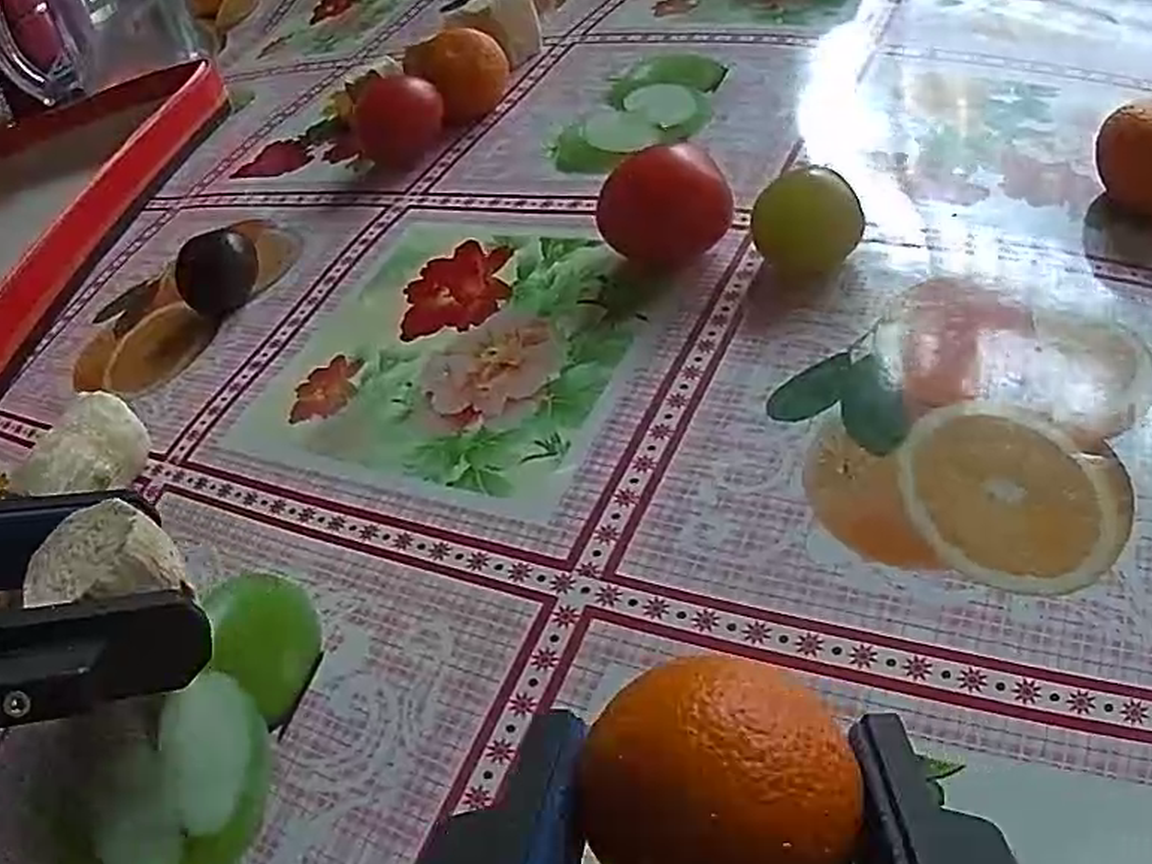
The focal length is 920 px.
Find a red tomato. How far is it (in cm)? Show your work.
Pixel: (667, 202)
Edge pixels: (612, 244), (716, 166)
Apparent span = sqrt((716 - 612)**2 + (244 - 166)**2) = 130 px
Physical span ~ 3.2 cm
Depth = focal length * physical span / apparent span = 920 * 3.2 / 130 = 22.6 cm
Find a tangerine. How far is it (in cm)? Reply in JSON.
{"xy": [716, 776], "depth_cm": 9.6}
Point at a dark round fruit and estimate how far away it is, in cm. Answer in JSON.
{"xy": [218, 263], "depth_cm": 24.0}
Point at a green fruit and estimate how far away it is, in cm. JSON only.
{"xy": [268, 634], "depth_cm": 17.1}
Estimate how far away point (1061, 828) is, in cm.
12.9
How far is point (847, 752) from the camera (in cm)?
10.4
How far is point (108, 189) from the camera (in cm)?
29.0
